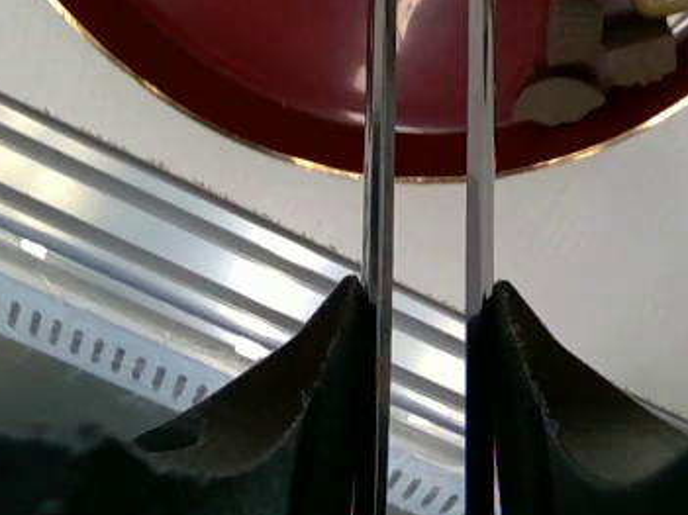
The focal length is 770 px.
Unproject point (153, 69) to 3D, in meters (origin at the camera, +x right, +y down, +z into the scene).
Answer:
(-0.069, -0.070, 0.289)

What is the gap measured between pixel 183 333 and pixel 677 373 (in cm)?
23.4

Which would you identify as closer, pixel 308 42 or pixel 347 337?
pixel 347 337

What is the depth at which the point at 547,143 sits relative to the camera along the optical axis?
0.271 metres

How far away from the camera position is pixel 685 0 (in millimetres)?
238

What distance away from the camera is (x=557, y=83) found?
262 millimetres

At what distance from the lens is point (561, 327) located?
13.36 inches

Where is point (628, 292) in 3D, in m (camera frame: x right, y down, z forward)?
(0.123, 0.016, 0.322)

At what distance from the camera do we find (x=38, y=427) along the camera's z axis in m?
0.443

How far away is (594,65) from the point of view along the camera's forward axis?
25.8 cm

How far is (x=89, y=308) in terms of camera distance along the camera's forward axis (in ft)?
1.278

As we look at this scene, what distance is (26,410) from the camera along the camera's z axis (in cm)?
43.7

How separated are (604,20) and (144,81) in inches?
6.60

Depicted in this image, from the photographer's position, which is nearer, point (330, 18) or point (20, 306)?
point (330, 18)

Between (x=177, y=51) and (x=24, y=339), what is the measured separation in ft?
0.623

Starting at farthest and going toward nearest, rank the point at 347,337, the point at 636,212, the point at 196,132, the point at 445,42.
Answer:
the point at 196,132 > the point at 636,212 > the point at 445,42 > the point at 347,337

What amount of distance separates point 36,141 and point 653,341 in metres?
0.283

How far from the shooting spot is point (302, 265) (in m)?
0.350

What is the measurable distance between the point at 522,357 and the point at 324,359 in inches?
1.01

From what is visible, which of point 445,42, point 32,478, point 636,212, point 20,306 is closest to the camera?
point 32,478

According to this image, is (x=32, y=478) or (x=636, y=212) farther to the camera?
(x=636, y=212)

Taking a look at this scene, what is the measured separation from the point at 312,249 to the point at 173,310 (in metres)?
0.080

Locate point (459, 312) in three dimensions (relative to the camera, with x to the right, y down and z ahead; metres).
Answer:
(0.053, 0.025, 0.347)
